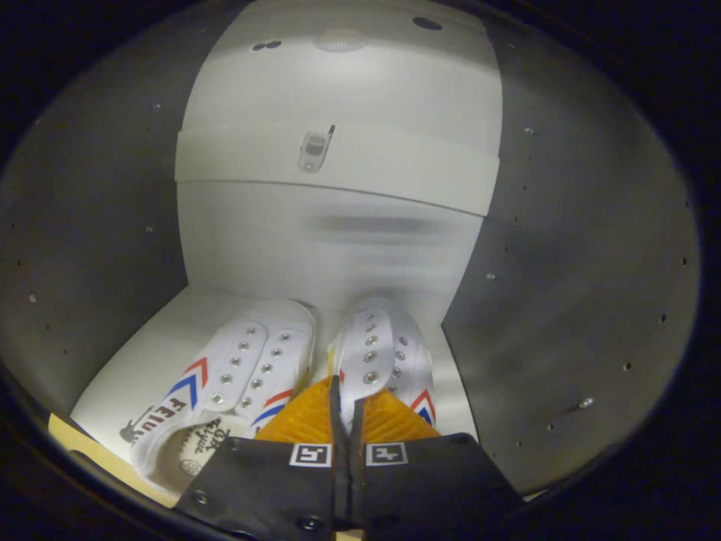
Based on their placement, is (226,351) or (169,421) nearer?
(169,421)

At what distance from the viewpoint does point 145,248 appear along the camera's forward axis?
7.40 inches

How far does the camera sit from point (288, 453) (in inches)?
2.28

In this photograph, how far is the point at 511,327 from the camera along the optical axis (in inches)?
6.10

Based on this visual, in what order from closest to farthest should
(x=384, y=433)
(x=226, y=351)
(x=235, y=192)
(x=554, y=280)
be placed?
(x=384, y=433) → (x=554, y=280) → (x=226, y=351) → (x=235, y=192)

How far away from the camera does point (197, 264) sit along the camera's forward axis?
0.27 metres

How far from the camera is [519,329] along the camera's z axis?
0.14m

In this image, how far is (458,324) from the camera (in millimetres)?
243

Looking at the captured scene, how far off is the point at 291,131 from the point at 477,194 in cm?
19.3

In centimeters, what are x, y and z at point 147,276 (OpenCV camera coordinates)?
(-23.4, 0.4, 19.7)

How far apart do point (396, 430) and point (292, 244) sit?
0.22m

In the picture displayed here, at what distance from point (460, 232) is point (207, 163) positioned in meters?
0.28

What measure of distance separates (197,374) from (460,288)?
10.39 inches

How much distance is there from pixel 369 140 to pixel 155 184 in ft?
0.75

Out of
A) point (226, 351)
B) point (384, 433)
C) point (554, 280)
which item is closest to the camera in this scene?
point (384, 433)

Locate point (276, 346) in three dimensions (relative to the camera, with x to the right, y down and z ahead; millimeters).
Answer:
(-66, 69, 179)

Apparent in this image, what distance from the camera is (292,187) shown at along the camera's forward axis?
0.22m

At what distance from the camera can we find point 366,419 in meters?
0.09

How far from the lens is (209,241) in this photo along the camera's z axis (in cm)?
24.9

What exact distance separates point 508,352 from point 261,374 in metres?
0.18

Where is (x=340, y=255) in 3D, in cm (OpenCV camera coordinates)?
(-2.0, -1.8, 25.4)

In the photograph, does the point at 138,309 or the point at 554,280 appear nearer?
the point at 554,280

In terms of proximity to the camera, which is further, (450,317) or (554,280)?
(450,317)
